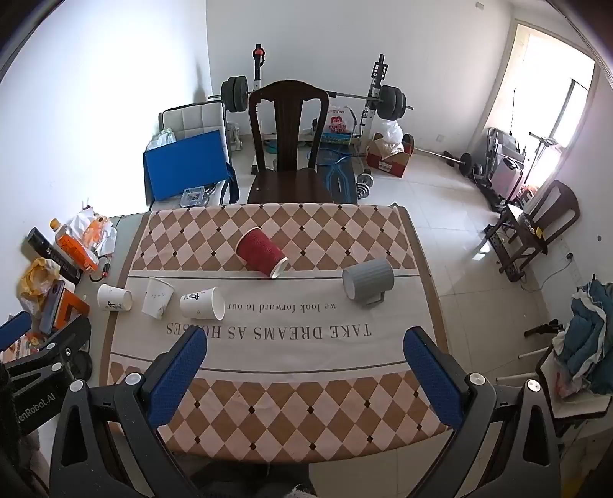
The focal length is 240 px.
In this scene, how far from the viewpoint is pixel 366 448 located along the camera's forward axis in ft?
1.205

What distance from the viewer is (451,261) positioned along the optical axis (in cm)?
155.2

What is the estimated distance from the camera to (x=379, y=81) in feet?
4.916

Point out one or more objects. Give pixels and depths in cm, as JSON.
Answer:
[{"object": "grey mug", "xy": [369, 282], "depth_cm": 50.7}, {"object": "red ribbed paper cup", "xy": [261, 251], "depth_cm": 54.2}]

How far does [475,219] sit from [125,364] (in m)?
2.669

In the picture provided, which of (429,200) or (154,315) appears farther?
(429,200)

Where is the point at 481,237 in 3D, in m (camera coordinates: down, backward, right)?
(-0.215, -1.737, 1.654)

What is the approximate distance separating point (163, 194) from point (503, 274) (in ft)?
8.510

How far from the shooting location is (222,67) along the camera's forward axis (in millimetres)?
1545

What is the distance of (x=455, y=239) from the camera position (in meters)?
1.678

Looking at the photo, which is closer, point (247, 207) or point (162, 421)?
point (162, 421)

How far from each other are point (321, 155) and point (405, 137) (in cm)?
101.5

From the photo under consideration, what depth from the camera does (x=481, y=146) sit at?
6.833ft

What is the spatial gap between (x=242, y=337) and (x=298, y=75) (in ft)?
7.037

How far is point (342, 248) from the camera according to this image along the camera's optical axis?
0.642m

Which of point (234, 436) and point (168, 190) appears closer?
point (234, 436)

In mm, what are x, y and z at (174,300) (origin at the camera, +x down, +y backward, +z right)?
(103, -528, -329)

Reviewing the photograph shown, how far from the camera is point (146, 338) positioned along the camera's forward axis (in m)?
0.465
